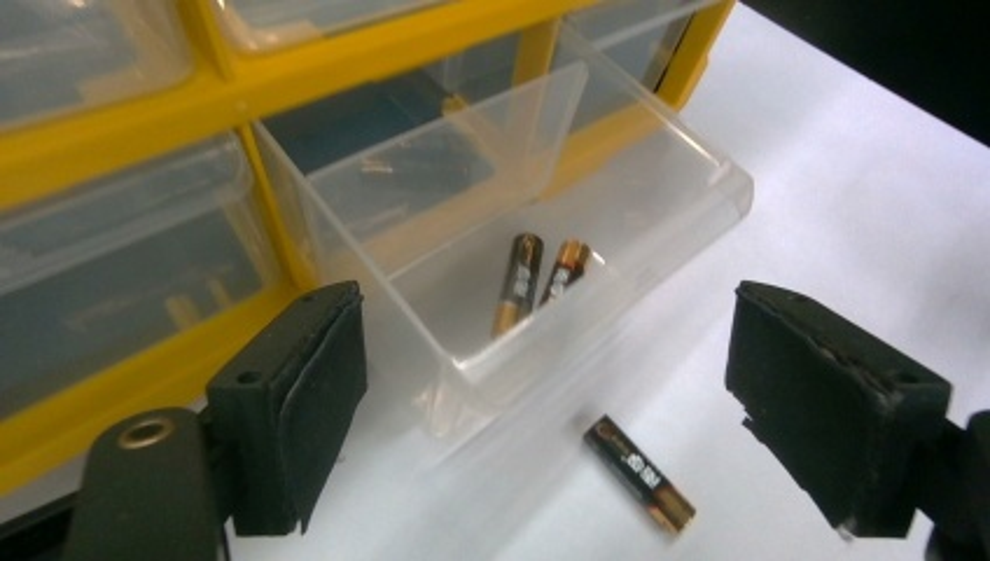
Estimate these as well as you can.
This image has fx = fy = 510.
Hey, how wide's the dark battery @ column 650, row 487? Looks like 1.4 centimetres.
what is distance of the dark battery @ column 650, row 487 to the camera Estimated at 19.3 centimetres.
